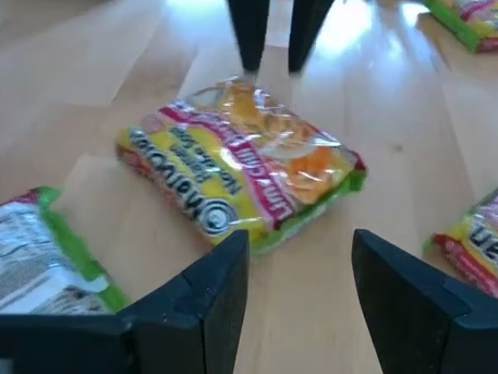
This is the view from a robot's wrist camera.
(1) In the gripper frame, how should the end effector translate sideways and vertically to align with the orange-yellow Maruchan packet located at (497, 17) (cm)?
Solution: Shift 23.5 cm right and 9.2 cm up.
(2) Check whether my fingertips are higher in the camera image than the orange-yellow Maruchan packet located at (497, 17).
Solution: No.
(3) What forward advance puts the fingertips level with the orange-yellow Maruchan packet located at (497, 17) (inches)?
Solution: 12.4 in ahead.
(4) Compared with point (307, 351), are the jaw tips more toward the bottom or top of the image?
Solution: The jaw tips are nearer the top of the image than point (307, 351).
